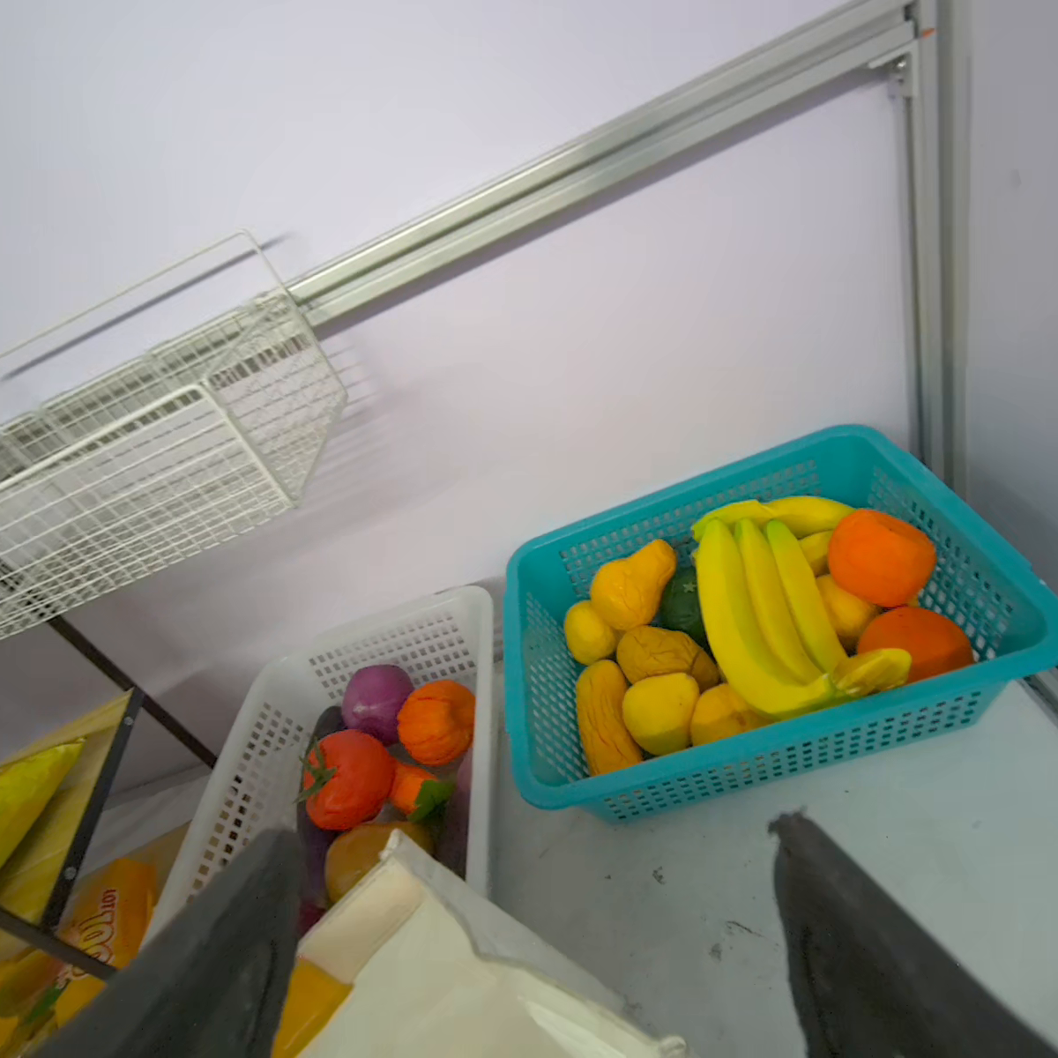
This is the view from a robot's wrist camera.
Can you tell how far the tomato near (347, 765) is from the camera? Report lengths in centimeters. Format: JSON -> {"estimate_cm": 48.7}
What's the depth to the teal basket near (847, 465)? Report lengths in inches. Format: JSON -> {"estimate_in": 20.9}
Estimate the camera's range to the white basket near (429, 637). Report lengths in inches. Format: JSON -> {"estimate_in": 23.3}
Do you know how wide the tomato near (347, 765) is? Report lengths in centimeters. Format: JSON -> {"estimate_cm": 7.5}
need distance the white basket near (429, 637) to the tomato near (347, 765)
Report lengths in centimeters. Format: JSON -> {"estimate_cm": 14.0}
